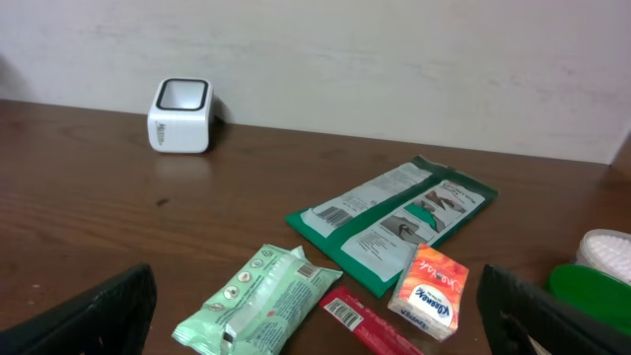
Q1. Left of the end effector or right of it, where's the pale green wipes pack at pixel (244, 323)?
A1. Left.

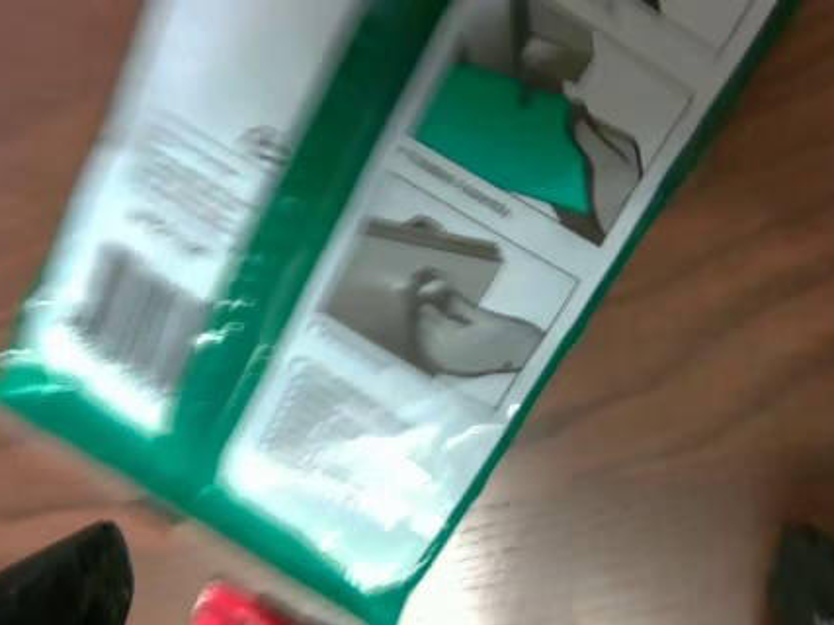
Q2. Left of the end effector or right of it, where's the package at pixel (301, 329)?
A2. Left.

